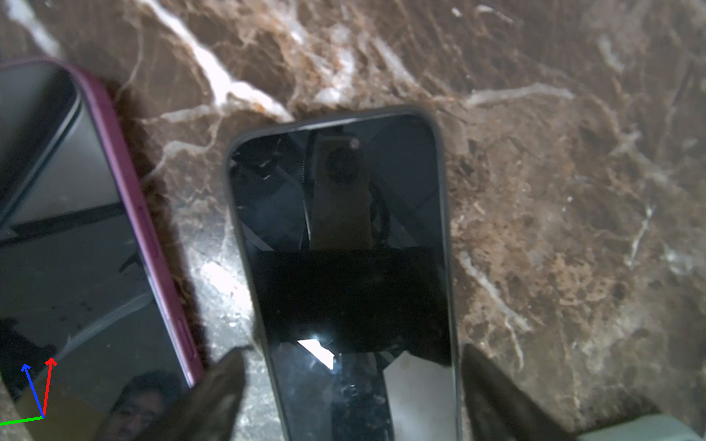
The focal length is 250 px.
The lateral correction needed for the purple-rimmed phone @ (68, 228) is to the left.
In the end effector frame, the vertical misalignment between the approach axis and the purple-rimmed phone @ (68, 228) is 4.7 cm up.
